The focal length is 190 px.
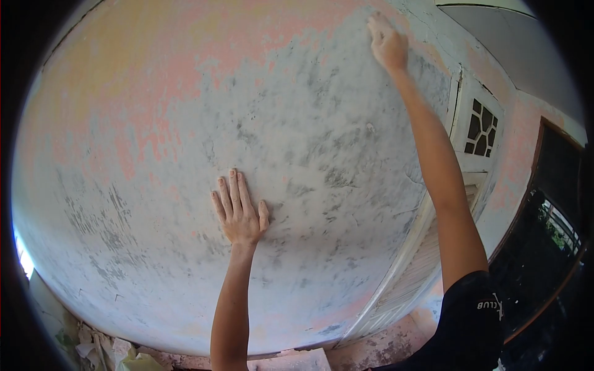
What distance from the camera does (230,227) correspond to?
376 millimetres

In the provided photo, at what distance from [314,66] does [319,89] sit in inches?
1.79

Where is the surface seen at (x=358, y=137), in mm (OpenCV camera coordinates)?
(120, -118, 390)

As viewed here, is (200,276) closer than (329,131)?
No

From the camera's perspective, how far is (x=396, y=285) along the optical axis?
895 millimetres

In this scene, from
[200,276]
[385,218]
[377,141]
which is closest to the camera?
[377,141]

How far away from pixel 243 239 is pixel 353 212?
28.8 cm

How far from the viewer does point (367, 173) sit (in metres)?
0.444

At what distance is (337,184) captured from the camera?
43.2cm

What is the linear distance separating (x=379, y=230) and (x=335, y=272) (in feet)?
0.686

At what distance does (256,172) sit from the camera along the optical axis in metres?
0.363

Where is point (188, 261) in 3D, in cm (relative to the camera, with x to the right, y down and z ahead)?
(-30.9, 18.8, 41.9)

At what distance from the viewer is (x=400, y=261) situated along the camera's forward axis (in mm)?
729

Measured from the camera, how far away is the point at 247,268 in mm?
364

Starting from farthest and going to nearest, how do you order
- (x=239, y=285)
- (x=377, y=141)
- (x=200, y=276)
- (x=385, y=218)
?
1. (x=385, y=218)
2. (x=200, y=276)
3. (x=377, y=141)
4. (x=239, y=285)

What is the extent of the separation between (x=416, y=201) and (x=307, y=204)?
39.6cm

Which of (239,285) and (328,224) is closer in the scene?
(239,285)

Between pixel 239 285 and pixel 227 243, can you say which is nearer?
pixel 239 285

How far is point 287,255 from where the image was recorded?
19.87 inches

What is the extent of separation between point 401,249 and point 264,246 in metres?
0.564

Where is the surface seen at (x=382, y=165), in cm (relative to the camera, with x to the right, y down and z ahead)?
(19.8, -6.6, 44.4)

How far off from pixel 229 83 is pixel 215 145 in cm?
11.3

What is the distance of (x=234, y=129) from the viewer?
0.308 metres
